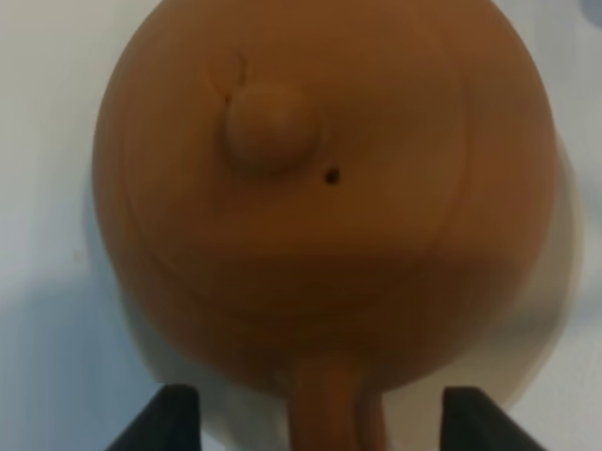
dist the surface at (x=502, y=359) to the surface at (x=550, y=262) (inches) = 0.9
nearer item, the surface at (x=60, y=29) vs the surface at (x=550, y=262) = surface at (x=550, y=262)
distance camera to the surface at (x=75, y=326) (inches) = 7.0
